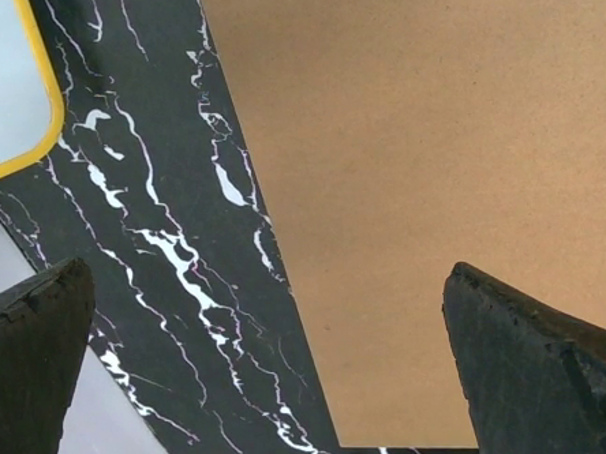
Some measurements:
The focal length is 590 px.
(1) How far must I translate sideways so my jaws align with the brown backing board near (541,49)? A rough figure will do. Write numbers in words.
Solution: Right: one hundred ten millimetres
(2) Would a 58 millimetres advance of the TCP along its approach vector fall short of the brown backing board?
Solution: Yes
